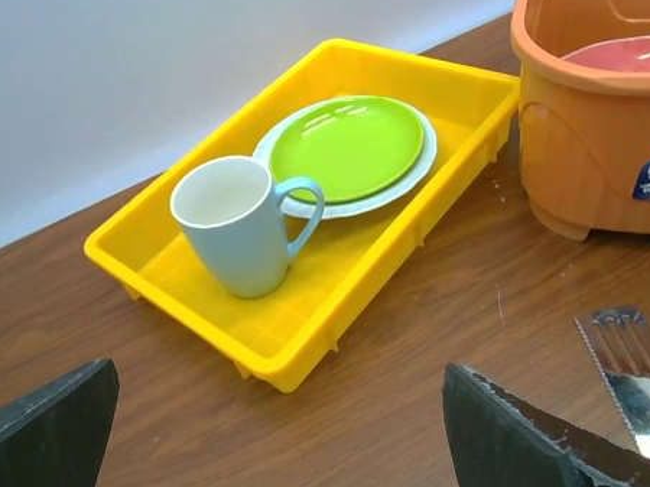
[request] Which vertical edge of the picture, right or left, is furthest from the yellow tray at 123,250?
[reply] right
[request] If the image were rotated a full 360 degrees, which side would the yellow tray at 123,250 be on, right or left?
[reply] left
